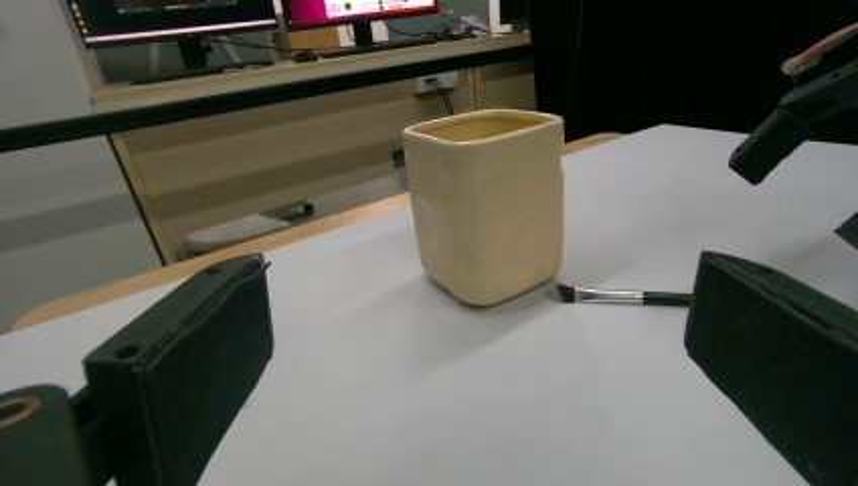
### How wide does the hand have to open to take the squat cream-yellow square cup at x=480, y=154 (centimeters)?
9.6 centimeters

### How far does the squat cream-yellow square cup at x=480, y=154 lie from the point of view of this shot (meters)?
I'd estimate 0.235 meters.

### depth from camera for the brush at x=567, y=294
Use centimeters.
That's 28.1 centimeters.

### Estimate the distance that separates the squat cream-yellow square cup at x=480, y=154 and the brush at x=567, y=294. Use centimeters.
Somewhere around 11.1 centimeters.

